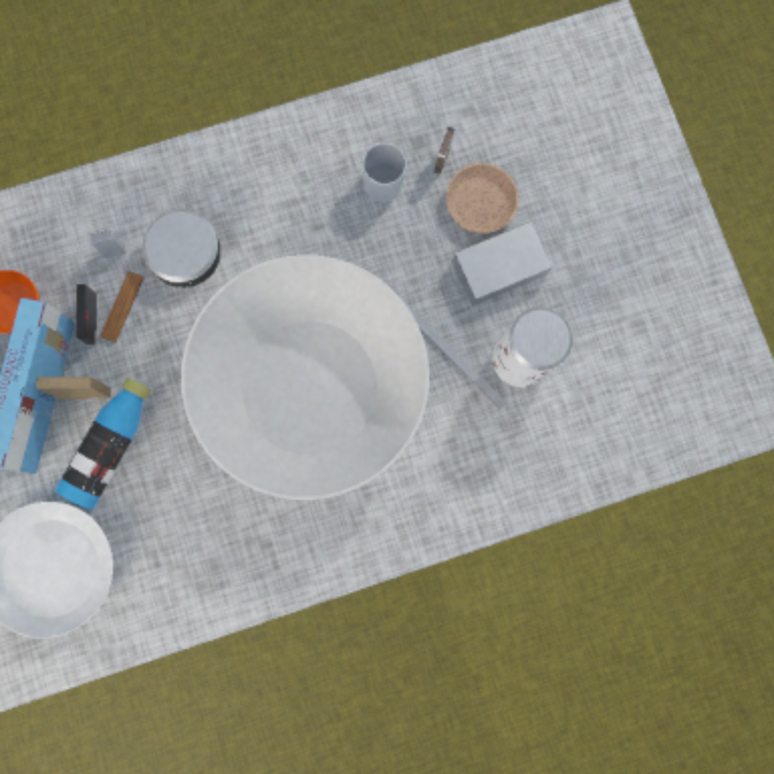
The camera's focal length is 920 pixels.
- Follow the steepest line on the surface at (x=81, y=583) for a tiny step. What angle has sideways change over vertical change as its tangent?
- Approximately 89 deg
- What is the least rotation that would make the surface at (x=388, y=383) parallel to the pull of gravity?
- Approximately 42 deg
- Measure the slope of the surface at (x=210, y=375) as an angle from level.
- Approximately 57 deg
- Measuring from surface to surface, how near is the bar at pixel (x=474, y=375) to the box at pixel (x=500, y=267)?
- Approximately 5.2 cm
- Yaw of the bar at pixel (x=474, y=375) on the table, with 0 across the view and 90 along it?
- Approximately 46 deg
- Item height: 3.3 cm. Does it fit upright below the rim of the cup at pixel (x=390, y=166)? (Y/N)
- Y
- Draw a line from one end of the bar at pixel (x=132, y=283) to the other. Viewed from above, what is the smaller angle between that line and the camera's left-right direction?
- Approximately 69 deg
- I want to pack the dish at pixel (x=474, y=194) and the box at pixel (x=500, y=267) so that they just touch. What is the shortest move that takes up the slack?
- Approximately 0.9 cm
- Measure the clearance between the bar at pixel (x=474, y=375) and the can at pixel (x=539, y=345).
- Approximately 1.5 cm
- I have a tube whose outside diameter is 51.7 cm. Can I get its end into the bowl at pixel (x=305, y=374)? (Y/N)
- N
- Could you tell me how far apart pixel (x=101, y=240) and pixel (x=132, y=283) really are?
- Approximately 6.6 cm
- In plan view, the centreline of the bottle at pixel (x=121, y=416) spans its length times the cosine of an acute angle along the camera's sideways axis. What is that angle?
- Approximately 63 deg
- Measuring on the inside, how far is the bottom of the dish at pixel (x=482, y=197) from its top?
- Approximately 1.4 cm
